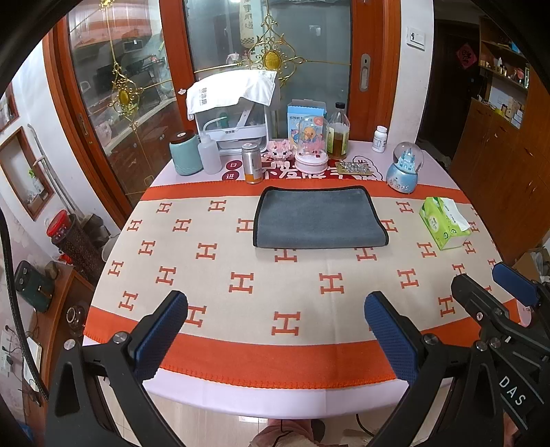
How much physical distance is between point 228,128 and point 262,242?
0.44 m

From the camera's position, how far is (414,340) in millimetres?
66

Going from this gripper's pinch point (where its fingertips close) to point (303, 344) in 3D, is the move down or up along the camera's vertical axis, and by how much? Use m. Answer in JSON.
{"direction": "down", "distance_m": 0.153}

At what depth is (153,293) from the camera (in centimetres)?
39.1

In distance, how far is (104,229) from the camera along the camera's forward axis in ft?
4.13

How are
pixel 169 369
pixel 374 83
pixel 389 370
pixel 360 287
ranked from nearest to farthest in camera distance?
pixel 389 370
pixel 169 369
pixel 360 287
pixel 374 83

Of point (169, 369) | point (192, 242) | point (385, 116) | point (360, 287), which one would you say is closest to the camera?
point (169, 369)

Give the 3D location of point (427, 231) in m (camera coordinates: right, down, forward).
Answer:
(0.409, -0.005, 0.456)

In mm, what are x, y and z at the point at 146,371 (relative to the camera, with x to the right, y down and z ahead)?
(-54, 59, 63)

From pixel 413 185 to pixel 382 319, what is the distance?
596 mm

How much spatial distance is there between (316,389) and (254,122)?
2.416 feet

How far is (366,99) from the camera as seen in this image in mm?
667

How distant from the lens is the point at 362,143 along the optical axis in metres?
0.77

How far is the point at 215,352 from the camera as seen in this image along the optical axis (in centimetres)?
31.5

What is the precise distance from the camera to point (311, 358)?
0.30 m

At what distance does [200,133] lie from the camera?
637 mm

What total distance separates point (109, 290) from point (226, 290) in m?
0.32

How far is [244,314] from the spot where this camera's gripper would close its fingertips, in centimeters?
26.2

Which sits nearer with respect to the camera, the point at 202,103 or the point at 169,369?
the point at 169,369

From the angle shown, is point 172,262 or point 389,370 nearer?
point 389,370

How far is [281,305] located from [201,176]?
1.646 ft

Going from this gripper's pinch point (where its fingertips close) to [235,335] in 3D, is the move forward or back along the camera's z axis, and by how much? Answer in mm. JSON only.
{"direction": "forward", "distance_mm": 206}

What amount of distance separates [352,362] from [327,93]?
87.4cm

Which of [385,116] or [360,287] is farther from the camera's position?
[385,116]

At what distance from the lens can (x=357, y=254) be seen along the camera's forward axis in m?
0.43

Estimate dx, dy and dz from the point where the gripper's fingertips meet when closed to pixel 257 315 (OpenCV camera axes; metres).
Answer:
(-0.028, 0.112, 0.230)

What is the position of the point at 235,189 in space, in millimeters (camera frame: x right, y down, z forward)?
(-111, -127, 597)
